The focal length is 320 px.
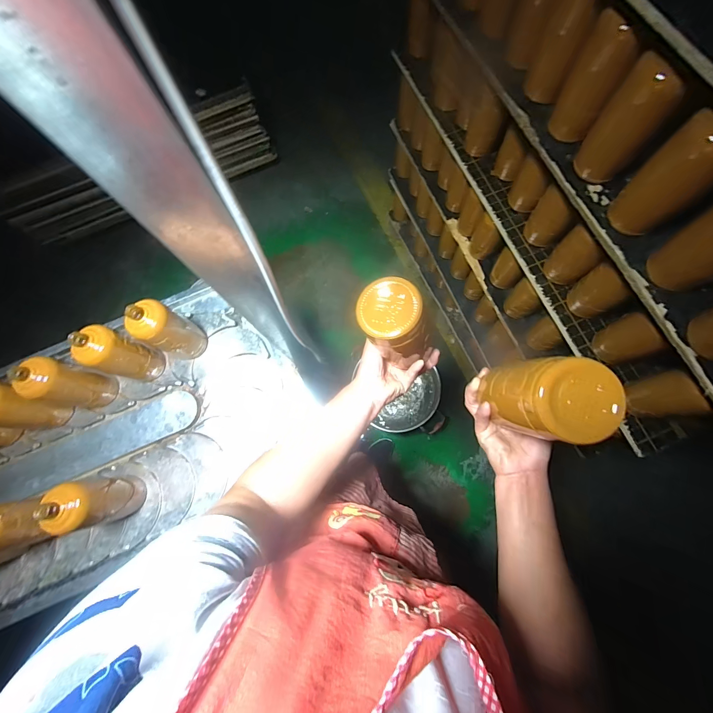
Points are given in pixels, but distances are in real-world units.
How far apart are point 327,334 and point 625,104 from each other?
119.2 centimetres

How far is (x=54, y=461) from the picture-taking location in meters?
0.69

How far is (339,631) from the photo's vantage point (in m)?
0.21

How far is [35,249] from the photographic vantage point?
4.513 ft

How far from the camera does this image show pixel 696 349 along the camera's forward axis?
45.9 cm

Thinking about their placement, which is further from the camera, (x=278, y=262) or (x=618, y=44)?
(x=278, y=262)

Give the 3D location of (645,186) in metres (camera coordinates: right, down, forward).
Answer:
(0.413, -0.243, 0.455)

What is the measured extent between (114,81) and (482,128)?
31.71 inches

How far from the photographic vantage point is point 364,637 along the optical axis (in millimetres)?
215

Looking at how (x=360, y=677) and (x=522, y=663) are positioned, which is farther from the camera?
(x=522, y=663)

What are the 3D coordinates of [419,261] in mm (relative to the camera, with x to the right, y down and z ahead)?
(275, -416, 1388)

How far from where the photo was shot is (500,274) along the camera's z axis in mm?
891

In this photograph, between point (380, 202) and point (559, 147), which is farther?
point (380, 202)

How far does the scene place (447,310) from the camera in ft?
4.36

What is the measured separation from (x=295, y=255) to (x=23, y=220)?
1097mm

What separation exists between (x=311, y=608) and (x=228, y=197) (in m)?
0.29

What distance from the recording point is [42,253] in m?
1.40

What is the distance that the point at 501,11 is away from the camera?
58.1 centimetres

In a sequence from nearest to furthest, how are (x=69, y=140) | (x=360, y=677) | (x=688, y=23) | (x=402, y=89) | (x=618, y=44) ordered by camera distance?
1. (x=69, y=140)
2. (x=360, y=677)
3. (x=618, y=44)
4. (x=688, y=23)
5. (x=402, y=89)

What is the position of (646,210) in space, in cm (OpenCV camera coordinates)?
(42.5, -21.4, 46.7)

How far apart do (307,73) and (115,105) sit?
1.62m

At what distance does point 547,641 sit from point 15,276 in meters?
2.02

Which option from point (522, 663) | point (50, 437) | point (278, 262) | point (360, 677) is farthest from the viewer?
point (278, 262)
